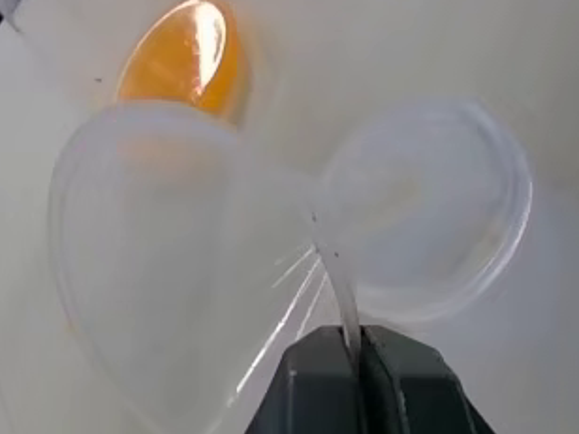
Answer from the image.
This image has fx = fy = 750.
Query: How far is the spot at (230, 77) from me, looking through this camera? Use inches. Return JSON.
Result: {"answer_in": 15.6}
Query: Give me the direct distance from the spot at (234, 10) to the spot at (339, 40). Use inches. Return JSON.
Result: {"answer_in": 3.5}
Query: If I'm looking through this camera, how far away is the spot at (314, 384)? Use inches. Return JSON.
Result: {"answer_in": 2.8}
